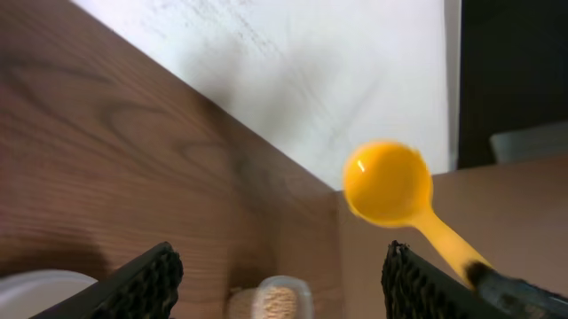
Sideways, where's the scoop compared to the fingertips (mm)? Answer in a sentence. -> The sideways correction needed to align the end effector with the scoop is 83 millimetres to the right.
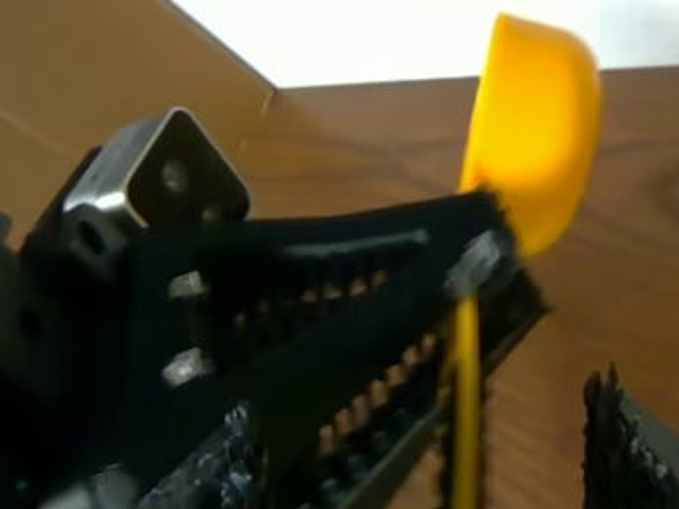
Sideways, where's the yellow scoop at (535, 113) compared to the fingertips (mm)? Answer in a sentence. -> The sideways correction needed to align the end effector with the yellow scoop at (535, 113) is 28 millimetres to the right.
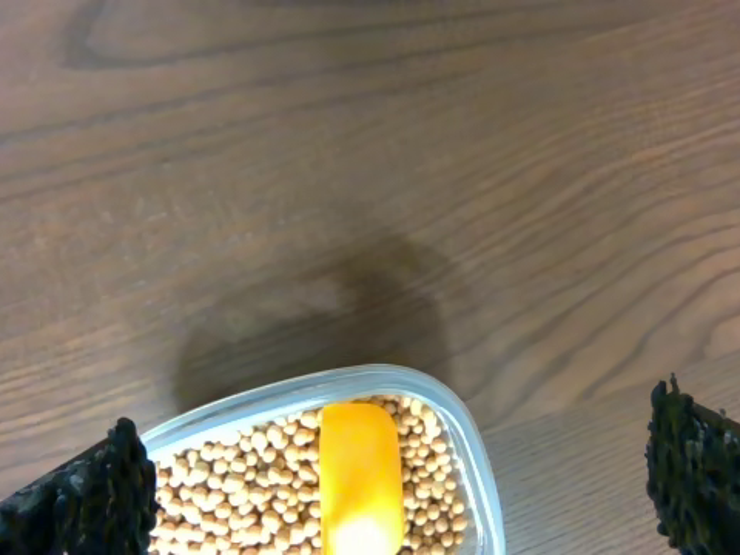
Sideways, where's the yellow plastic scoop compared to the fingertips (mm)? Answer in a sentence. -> The sideways correction needed to align the end effector with the yellow plastic scoop is 7 millimetres to the left.
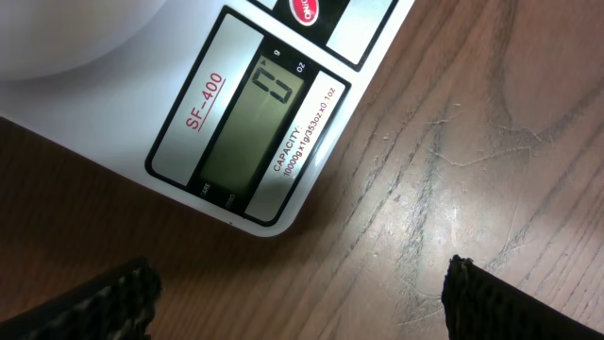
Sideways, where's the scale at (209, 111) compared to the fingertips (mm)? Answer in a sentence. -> The sideways correction needed to align the end effector with the scale is 35 millimetres to the left.
